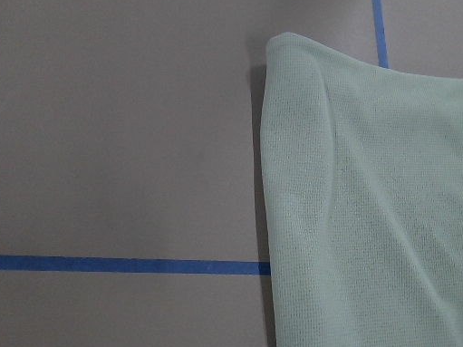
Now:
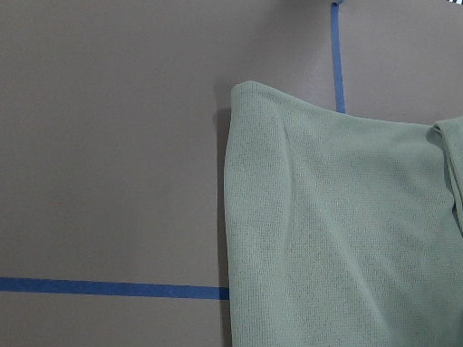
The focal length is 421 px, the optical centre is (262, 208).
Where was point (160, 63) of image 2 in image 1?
[187, 15]
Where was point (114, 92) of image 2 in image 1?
[138, 49]
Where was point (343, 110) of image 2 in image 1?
[386, 64]
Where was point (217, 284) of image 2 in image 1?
[256, 259]
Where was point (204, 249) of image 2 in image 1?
[242, 220]
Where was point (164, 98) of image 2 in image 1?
[193, 54]
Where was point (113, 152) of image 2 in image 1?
[141, 115]
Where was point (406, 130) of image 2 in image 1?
[456, 86]
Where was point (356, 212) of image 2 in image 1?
[404, 177]
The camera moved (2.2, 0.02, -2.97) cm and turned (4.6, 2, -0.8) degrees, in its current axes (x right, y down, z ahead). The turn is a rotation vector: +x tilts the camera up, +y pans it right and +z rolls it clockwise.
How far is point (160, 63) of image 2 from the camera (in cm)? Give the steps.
Same point in image 1: (187, 15)
Lens distortion: small
Without the rotation = (187, 15) rotated by (-4.6, -2, 0.8) degrees = (177, 52)
Disparity in x = 177 - 160 = 17 px
Pixels from centre = 177 - 262 = -85 px
Depth = (focal length * move right - pixels from centre * move ahead) / disparity = (421 * 2.2 - (-85) * (-2.97)) / 17 = (926.2 - 252.45) / 17 = 673.75 / 17 = 39.6 cm
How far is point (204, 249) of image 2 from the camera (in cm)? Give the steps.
Same point in image 1: (242, 220)
Lens distortion: small
Without the rotation = (242, 220) rotated by (-4.6, -2, 0.8) degrees = (227, 254)
Disparity in x = 227 - 204 = 23 px
Pixels from centre = 227 - 262 = -35 px
Depth = (focal length * move right - pixels from centre * move ahead) / disparity = (421 * 2.2 - (-35) * (-2.97)) / 23 = (926.2 - 103.95) / 23 = 822.25 / 23 = 35.8 cm
